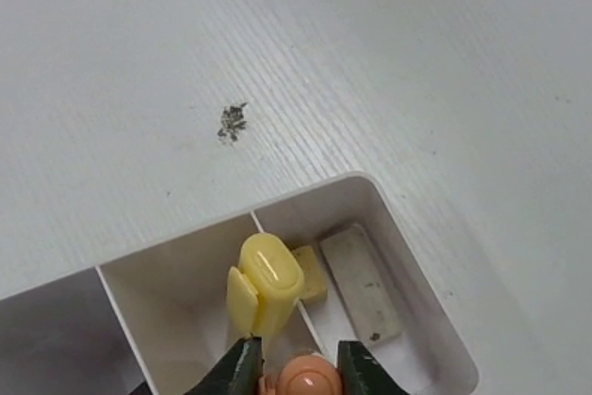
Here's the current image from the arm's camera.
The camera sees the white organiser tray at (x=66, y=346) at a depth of 21.1 cm.
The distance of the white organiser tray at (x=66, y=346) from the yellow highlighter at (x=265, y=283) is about 8.6 cm.
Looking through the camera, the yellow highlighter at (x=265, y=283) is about 17.4 cm away.
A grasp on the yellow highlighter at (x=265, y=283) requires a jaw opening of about 2.3 cm.
